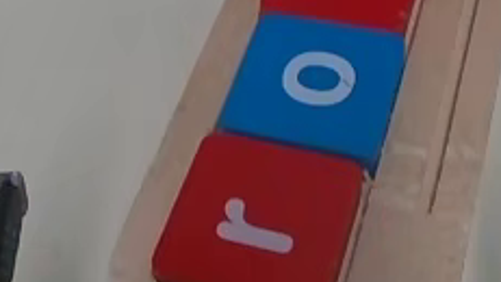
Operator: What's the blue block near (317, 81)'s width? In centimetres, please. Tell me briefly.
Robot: Looks like 2.8 cm.
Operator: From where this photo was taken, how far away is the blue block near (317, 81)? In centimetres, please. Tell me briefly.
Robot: Depth: 14.8 cm.
